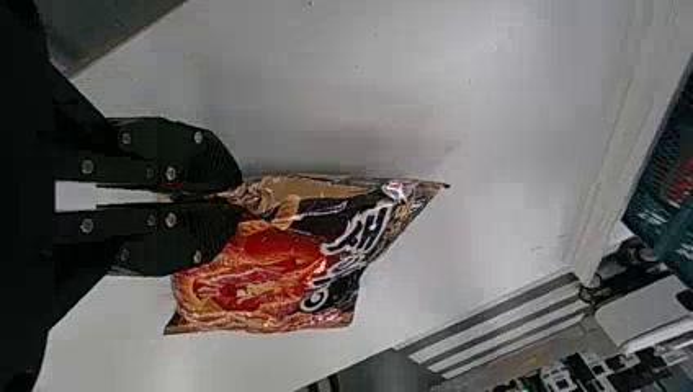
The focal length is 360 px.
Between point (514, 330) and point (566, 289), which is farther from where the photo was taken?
point (514, 330)

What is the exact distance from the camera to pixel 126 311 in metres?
0.31

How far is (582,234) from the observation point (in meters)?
0.45

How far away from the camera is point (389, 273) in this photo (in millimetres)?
400

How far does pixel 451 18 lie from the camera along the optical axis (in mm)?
192

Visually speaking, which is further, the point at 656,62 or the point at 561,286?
the point at 561,286

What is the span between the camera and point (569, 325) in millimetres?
5375

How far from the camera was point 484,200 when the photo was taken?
34.5 centimetres

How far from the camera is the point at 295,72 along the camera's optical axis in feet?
0.62

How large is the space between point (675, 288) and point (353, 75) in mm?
4073

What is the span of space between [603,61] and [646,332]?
3915 millimetres

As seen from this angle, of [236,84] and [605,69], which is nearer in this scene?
[236,84]

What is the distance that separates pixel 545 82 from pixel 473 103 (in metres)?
0.06

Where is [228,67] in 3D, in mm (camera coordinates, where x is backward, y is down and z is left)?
(-177, -63, 62)

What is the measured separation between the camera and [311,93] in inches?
7.92

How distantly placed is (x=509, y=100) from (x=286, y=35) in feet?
0.54

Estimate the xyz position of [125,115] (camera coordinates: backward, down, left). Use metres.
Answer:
(-0.177, -0.040, 0.114)

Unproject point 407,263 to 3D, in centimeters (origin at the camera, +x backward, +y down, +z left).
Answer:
(-39.6, 7.7, -6.2)

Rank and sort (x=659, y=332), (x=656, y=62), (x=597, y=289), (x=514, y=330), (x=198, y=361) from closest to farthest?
(x=656, y=62)
(x=198, y=361)
(x=659, y=332)
(x=597, y=289)
(x=514, y=330)

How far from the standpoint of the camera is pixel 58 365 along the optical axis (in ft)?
1.11

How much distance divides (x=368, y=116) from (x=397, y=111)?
20 mm

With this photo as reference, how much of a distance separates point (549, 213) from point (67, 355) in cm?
51.8

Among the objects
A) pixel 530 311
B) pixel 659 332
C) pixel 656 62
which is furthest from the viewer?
pixel 530 311
